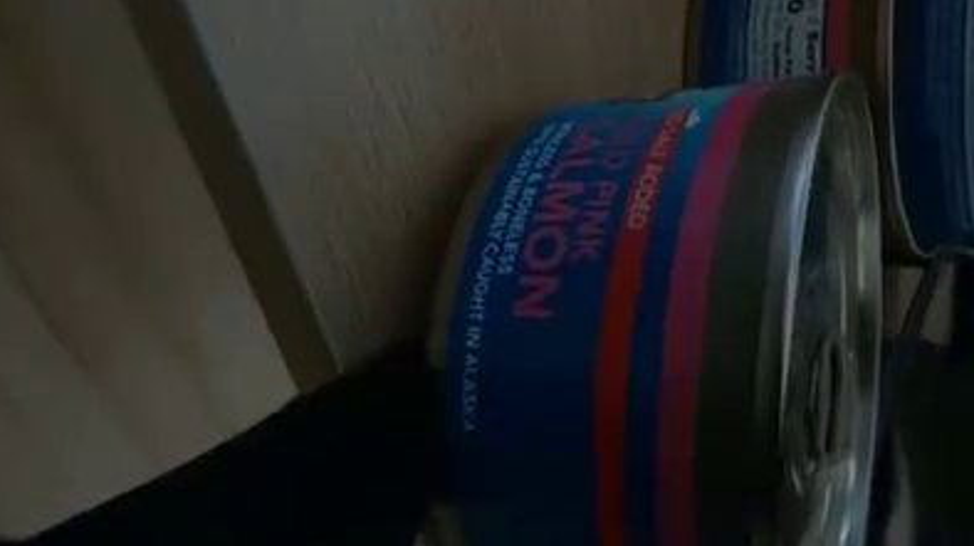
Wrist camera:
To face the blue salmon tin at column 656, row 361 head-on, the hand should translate 0.3 centimetres left and 1.3 centimetres up.
